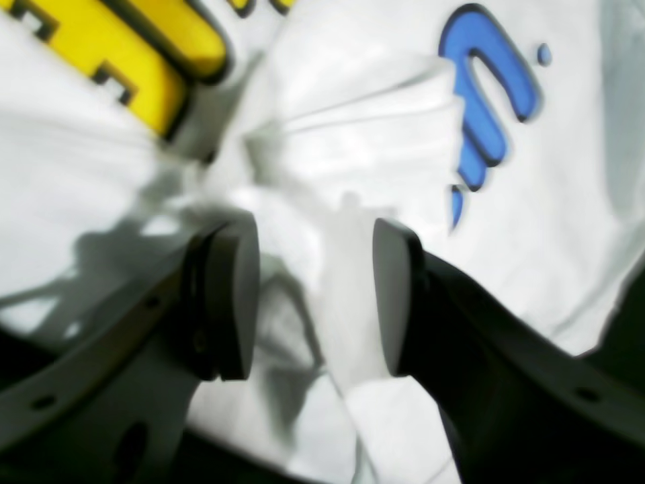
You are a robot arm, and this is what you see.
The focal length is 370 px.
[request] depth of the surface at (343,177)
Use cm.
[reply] 12.2 cm
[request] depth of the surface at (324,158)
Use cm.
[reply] 11.8 cm
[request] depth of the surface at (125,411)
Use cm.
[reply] 6.1 cm
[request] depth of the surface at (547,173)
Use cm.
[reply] 19.8 cm
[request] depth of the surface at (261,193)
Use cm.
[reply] 11.4 cm
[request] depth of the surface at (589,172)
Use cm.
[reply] 21.2 cm
